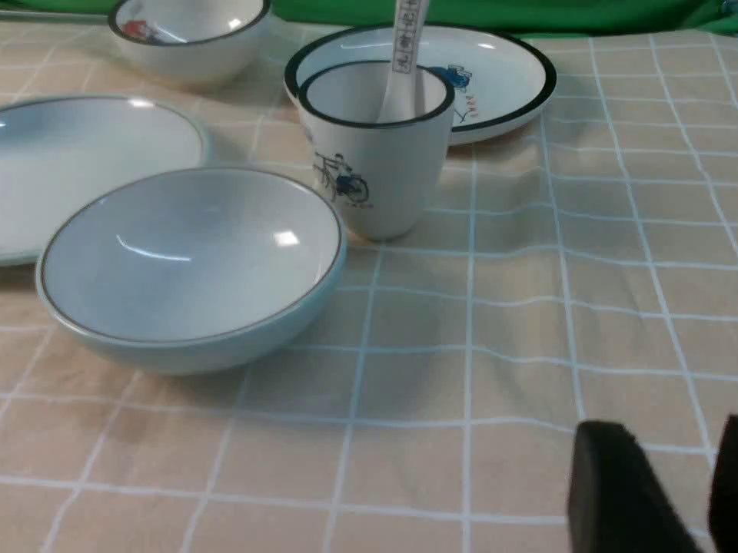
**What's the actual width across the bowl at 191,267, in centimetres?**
12.3 centimetres.

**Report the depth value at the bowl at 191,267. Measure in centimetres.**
35.5 centimetres.

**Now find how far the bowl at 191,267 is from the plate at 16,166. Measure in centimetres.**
15.8 centimetres.

